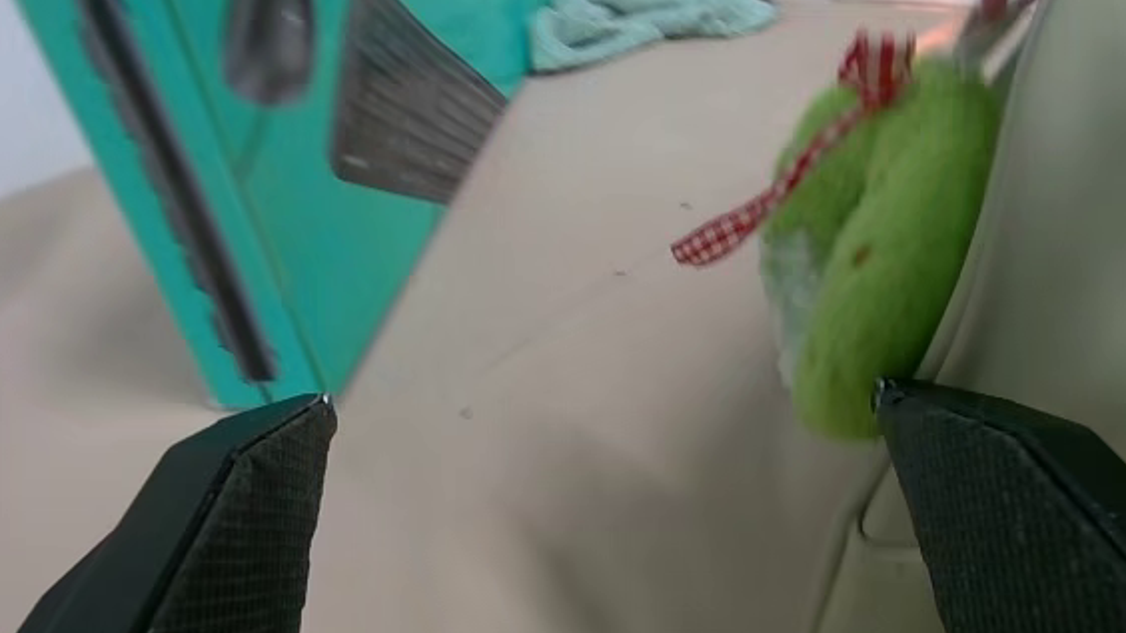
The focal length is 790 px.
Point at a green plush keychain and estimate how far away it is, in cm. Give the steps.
Location: (871, 206)
Opposite edges: (778, 336), (993, 94)
Span in pixels = √((993 − 778)² + (336 − 94)²) = 324 px
True span ≈ 4.4 cm
Depth = focal length × true span / span in pixels = 790 × 4.4 / 324 = 10.7 cm
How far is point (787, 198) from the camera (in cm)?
12.7
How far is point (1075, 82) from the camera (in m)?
0.090
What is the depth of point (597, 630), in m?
0.193
